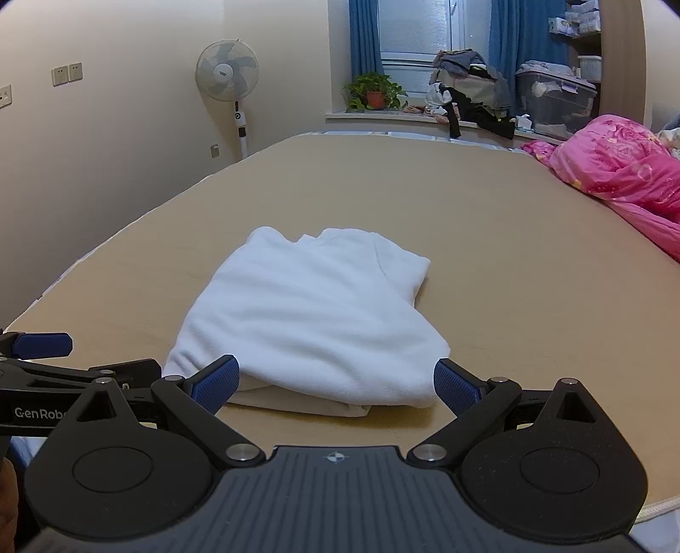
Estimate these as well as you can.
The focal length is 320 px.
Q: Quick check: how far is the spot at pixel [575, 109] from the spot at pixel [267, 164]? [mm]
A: about 2144 mm
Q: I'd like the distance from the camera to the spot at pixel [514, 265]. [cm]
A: about 50.9 cm
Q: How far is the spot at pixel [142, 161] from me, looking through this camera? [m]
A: about 1.544 m
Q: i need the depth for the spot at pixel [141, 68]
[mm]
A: about 1295 mm
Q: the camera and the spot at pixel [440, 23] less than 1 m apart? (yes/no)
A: no
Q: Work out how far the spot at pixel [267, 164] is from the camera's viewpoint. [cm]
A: about 111.0 cm
